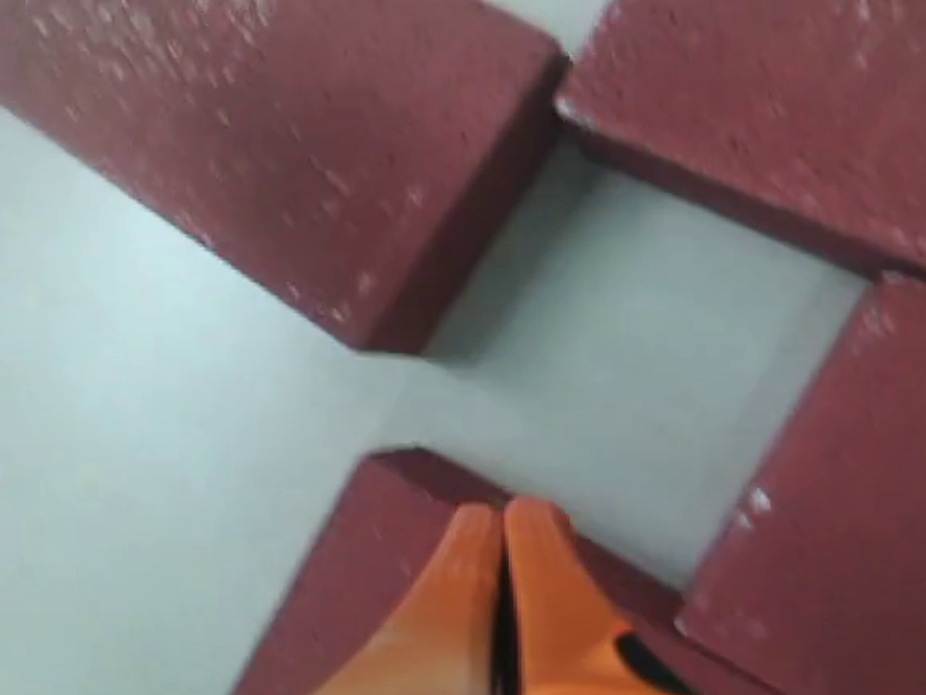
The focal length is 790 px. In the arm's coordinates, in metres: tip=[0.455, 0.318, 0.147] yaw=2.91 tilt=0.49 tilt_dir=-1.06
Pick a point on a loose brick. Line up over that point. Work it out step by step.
Loose brick: pixel (305, 145)
Where the gripper would land: (658, 446)
Offset right in the picture: about -0.104 m
Offset up in the picture: about 0.095 m
Picture right, in the arm's axes = (cos(yaw), sin(yaw)) = (cos(2.91), sin(2.91)) = (-0.973, 0.230)
Picture up, in the arm's axes = (-sin(yaw), cos(yaw)) = (-0.230, -0.973)
Move = offset right * picture right + offset up * picture up = -0.104 * (-0.973, 0.230) + 0.095 * (-0.230, -0.973) = (0.079, -0.116) m
Goal = tip + move = (0.455, 0.318) + (0.079, -0.116) = (0.534, 0.202) m
Length of the move = sqrt(0.079^2 + (-0.116)^2) = 0.140 m
Lined up before moving (within 0.02 m)? 0.140 >= 0.02, so no
